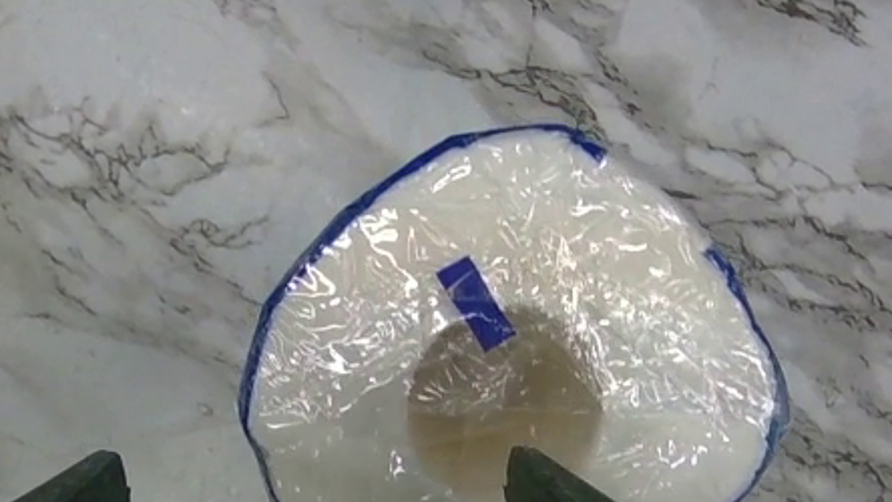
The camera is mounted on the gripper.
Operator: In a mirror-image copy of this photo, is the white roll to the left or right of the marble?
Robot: left
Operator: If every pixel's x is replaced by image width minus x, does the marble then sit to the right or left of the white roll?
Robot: right
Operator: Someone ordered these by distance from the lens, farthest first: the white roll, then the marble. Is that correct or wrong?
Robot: wrong
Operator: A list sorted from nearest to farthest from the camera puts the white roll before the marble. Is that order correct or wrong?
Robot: correct
